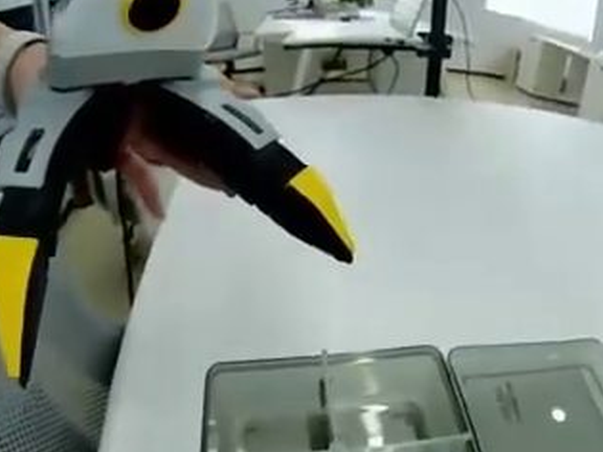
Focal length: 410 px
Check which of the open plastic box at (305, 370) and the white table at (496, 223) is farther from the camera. the white table
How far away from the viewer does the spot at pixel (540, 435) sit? ~155 mm
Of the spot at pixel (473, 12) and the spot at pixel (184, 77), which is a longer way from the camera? the spot at pixel (473, 12)
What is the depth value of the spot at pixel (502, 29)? ~4058 mm
